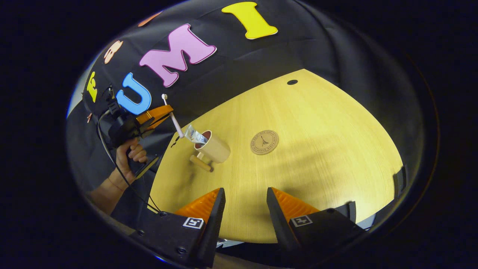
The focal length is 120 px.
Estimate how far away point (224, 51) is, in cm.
43.5
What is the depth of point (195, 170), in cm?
42.8
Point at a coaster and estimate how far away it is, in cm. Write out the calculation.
Pixel: (264, 142)
Edges: (250, 147), (278, 137)
Span in the image = √((278 − 250)² + (147 − 137)²) = 30 px
Actual span ≈ 8.6 cm
Distance from the camera = focal length × actual span ÷ span in the image = 120 × 8.6 ÷ 30 = 34.4 cm
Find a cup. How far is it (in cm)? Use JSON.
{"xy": [213, 148], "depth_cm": 33.2}
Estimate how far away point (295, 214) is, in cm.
7.4
